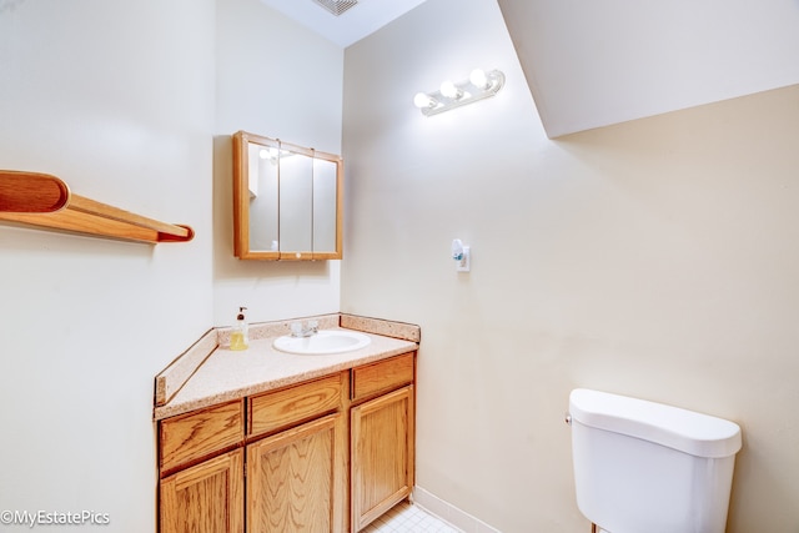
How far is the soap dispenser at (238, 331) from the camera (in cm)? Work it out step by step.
Opposite edges: (239, 307), (239, 350)
Real size ≈ 21.1 cm
Apparent size = 350 - 307 = 43 px
Focal length ≈ 350 px
Distance = focal length * real size / apparent size = 350 * 21.1 / 43 = 171.7 cm
